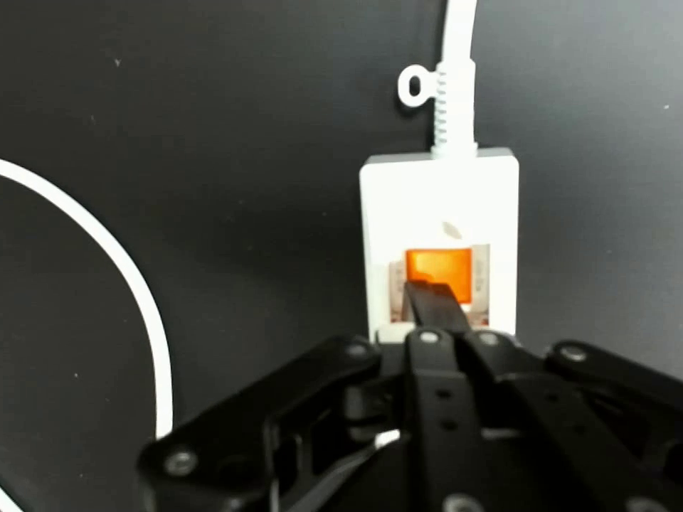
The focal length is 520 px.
For the orange button @ column 450, row 266 and the surface at column 66, row 327, which is farther from the camera?
Answer: surface at column 66, row 327
For the surface at column 638, row 66 and the surface at column 276, row 163, which is farther from the camera?
Answer: surface at column 276, row 163
For the surface at column 528, row 302 and the surface at column 383, row 381, which is farther from the camera?
Answer: surface at column 528, row 302
What distance separates the surface at column 535, row 83 from the camera? (in centimetres) Just the number.
Answer: 18.8
Tell me the distance from the viewpoint to the surface at column 422, row 257. (in centimetres) Just the number.
Answer: 18.1
Distance from the surface at column 638, row 66 to the surface at column 422, row 257? (in centimetres) Just the number.
Answer: 9.9
Between the surface at column 66, row 327 and the orange button @ column 450, row 266, what's the distance? (in centimetres) Just the number.
Answer: 19.2
